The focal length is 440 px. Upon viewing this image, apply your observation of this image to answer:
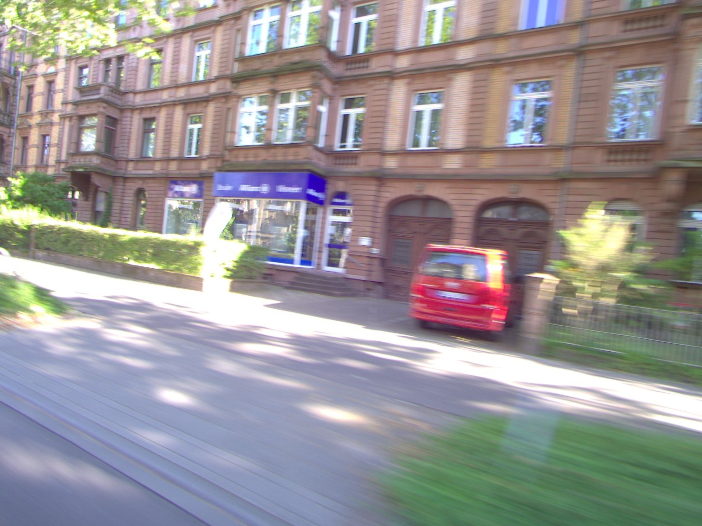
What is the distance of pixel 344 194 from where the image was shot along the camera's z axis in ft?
59.2

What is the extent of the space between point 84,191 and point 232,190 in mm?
13104

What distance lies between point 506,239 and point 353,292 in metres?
5.63

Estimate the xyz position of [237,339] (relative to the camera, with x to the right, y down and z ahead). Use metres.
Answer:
(-1.83, 1.19, 7.08)

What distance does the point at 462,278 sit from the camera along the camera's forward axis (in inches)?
377

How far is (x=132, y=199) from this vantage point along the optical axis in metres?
24.3

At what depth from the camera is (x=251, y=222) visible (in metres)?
20.2

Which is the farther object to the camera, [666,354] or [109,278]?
[109,278]

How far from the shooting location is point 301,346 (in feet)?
23.4

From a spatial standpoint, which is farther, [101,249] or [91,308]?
[101,249]

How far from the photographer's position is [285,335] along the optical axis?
7841 millimetres

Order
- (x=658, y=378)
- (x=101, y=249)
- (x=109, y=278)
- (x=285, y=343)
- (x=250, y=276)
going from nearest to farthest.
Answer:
1. (x=285, y=343)
2. (x=658, y=378)
3. (x=109, y=278)
4. (x=101, y=249)
5. (x=250, y=276)

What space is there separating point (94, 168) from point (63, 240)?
28.1 ft

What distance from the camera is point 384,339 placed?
8749 millimetres

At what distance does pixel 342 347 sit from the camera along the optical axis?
7.34m

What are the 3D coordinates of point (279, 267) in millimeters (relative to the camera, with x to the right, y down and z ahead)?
(-2805, 148, 17220)

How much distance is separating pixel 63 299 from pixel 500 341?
369 inches

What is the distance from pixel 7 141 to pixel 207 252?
28.2m

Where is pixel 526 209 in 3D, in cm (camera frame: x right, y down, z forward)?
(739, -215, 1939)

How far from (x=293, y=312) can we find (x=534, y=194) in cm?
893

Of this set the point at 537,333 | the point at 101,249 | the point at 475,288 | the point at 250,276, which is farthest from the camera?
the point at 250,276

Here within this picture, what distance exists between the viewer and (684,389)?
7.24 metres

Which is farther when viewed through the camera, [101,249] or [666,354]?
[101,249]
